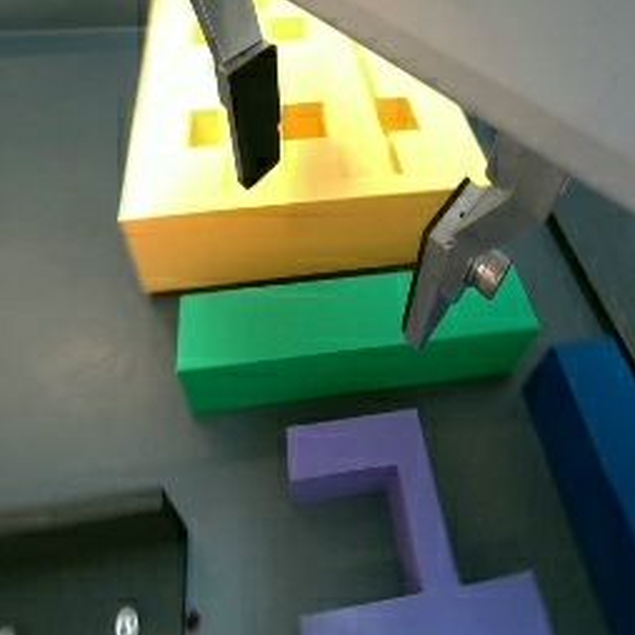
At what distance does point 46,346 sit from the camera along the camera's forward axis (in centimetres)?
23.8

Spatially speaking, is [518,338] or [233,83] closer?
[233,83]

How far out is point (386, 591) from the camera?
0.19m

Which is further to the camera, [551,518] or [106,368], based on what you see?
[106,368]

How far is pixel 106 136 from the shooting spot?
0.33m

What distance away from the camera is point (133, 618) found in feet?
0.54

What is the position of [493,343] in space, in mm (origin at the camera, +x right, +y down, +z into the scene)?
(101, 11, 224)

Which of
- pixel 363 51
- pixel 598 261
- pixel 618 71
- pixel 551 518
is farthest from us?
pixel 363 51

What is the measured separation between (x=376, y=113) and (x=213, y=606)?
25.8 centimetres

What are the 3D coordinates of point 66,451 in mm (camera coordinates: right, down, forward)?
(-137, 55, 209)

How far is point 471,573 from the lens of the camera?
0.19 metres

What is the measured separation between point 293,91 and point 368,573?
240 mm

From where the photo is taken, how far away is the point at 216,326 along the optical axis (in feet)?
0.68

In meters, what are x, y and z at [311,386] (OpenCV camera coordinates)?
(-0.004, 0.030, 0.224)

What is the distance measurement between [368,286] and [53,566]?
18.9 centimetres

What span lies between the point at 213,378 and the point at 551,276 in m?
0.24

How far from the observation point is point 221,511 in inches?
7.89

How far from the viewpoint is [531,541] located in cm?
20.3

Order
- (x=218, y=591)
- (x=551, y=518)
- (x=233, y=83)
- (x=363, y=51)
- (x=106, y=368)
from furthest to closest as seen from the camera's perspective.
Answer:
(x=363, y=51), (x=106, y=368), (x=551, y=518), (x=218, y=591), (x=233, y=83)

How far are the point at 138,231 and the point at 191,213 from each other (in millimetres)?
32

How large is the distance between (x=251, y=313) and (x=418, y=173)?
125 mm

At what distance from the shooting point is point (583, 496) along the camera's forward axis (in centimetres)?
19.7

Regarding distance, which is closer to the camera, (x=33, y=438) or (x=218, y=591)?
(x=218, y=591)
